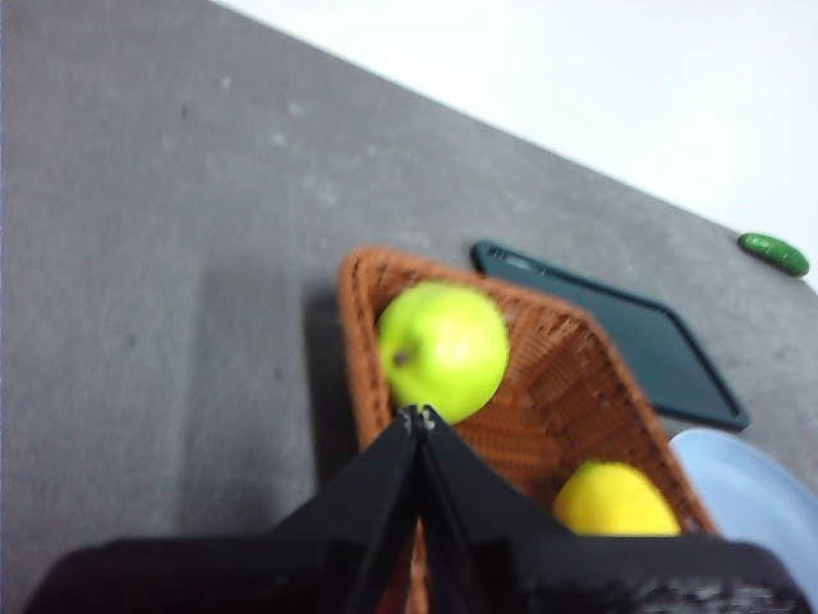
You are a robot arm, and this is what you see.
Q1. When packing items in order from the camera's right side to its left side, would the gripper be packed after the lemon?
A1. yes

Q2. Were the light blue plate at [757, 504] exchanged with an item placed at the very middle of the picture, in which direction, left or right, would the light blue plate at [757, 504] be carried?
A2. left

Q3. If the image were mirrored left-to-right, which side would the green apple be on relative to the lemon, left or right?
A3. right

